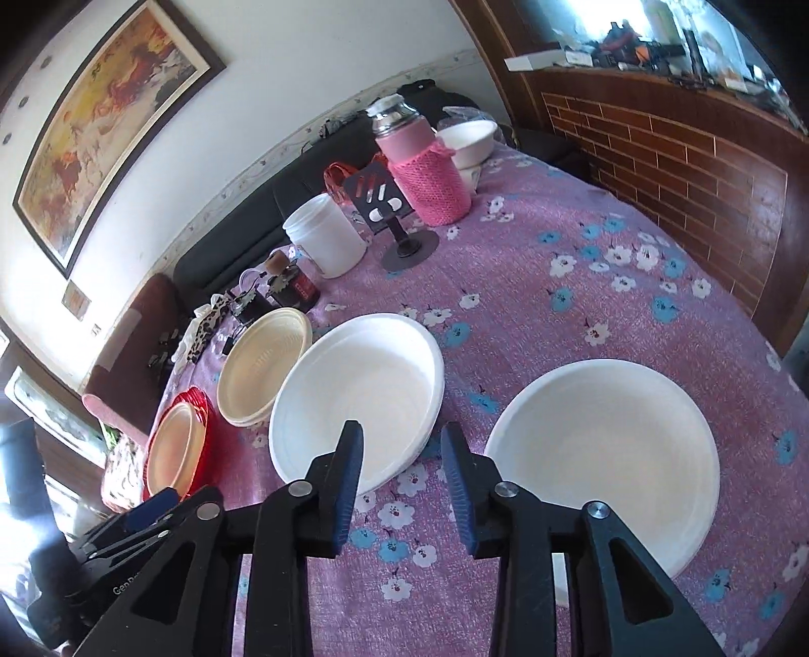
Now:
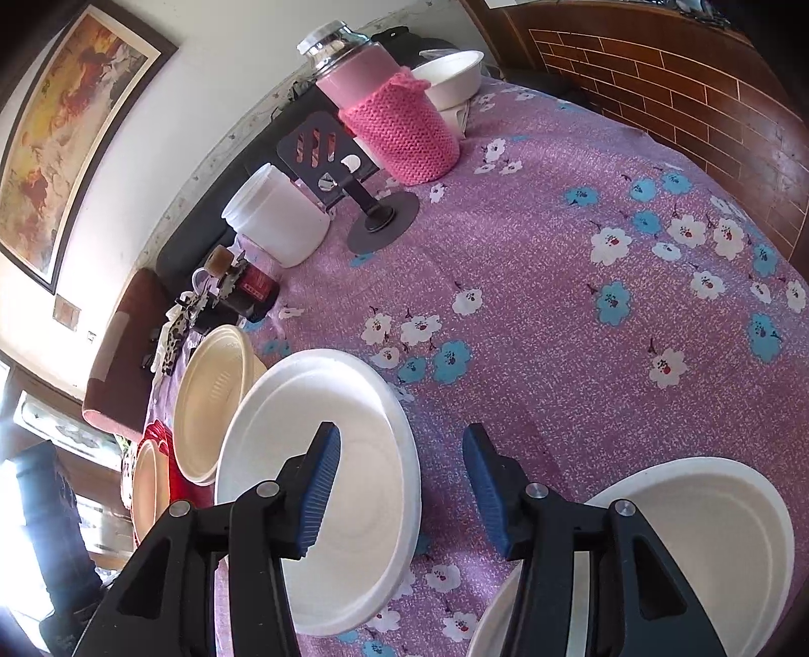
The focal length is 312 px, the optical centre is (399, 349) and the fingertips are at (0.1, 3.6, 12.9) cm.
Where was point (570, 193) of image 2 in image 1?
[542, 235]
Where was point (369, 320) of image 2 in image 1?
[400, 311]
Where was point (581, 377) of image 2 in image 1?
[539, 340]
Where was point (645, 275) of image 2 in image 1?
[583, 281]
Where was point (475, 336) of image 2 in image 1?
[474, 319]
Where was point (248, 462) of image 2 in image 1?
[301, 401]
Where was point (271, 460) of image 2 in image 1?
[321, 398]
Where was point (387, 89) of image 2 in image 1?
[426, 154]
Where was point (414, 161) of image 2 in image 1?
[438, 208]
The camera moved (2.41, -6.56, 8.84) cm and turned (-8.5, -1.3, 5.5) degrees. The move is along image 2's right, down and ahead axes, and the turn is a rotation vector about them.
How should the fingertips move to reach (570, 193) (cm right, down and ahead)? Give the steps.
Same point in image 1: (542, 235)
Lens distortion: too large to triangulate
Depth ≈ 16.7 cm
Right of the camera ≈ 11.5 cm
Down from the camera ≈ -10.5 cm
Offset = (right, down, depth) − fingertips = (11.5, -10.5, 16.7) − (0.1, 3.6, 12.9) = (11.4, -14.1, 3.8) cm
Between the fingers? no
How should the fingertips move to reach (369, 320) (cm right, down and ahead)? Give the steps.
Same point in image 1: (400, 311)
Lens distortion: small
Without the rotation = (400, 311) rotated by (8.5, 1.3, -5.5) degrees = (401, 263)
Disparity in y = 263 − 320 = -57 px
Pixels from centre = 263 − 349 = -86 px
Depth = (focal length × move down − pixels from centre × move ahead) ÷ disparity = (312 × (-6.56) − (-86) × 8.84) ÷ (-57) = (-2046.72 − (-760.24)) ÷ (-57) = -1286.48 ÷ (-57) = 22.6 cm
Right of the camera = (x − centre x) × depth ÷ focal length = (369 − 399) × 22.6 ÷ 312 = -2.2 cm
Down from the camera = (y − centre y) × depth ÷ focal length = (320 − 349) × 22.6 ÷ 312 = -2.1 cm
Offset = (right, down, depth) − fingertips = (-2.2, -2.1, 22.6) − (0.1, 3.6, 12.9) = (-2.3, -5.7, 9.7) cm
Between the fingers? no
